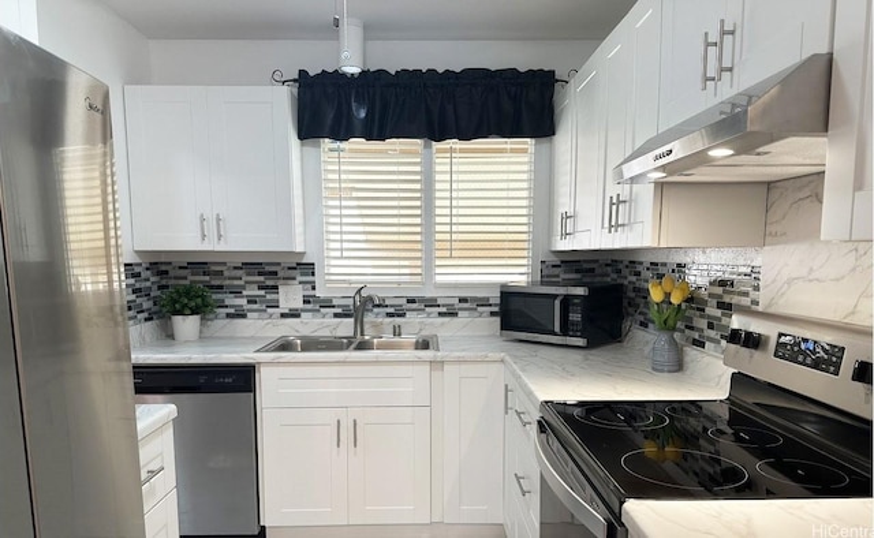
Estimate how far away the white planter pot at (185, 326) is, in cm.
245.3
